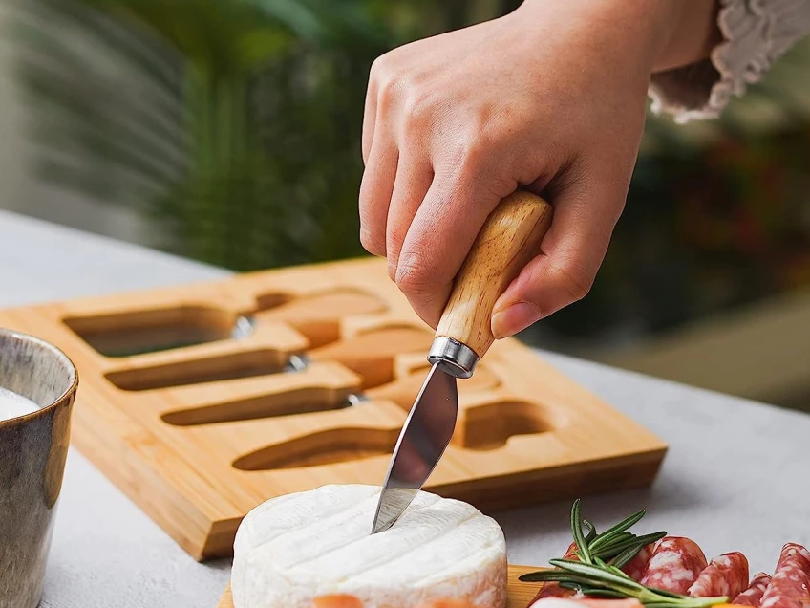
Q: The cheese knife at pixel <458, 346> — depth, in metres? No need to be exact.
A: 0.68 metres
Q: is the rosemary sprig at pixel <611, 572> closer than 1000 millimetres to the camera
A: yes
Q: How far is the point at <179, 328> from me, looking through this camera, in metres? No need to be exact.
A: 0.94 metres
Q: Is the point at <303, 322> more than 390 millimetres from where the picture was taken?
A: yes
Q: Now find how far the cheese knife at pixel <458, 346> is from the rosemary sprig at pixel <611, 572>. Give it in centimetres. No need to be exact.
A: 9 centimetres
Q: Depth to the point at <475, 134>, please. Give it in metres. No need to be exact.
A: 0.69 metres
